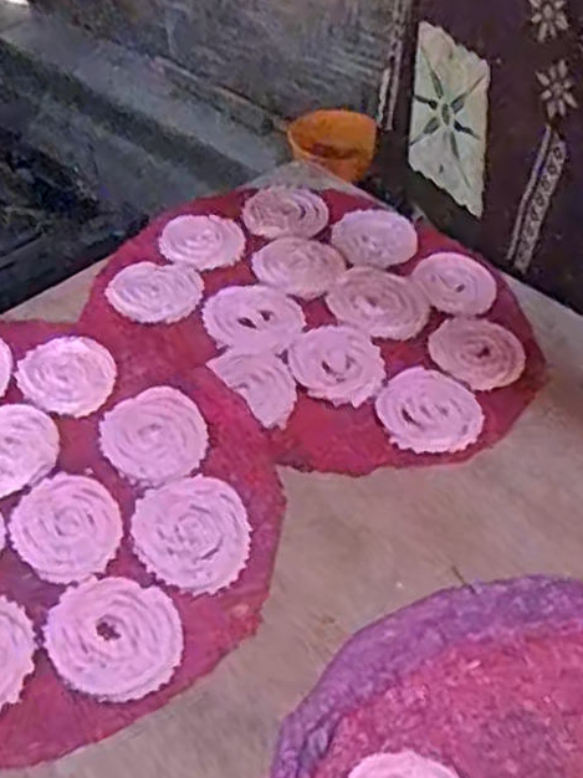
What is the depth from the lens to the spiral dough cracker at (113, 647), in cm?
54.1
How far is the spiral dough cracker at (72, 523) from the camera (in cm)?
59.4
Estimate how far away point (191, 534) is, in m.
0.593
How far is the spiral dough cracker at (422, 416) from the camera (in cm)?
67.9
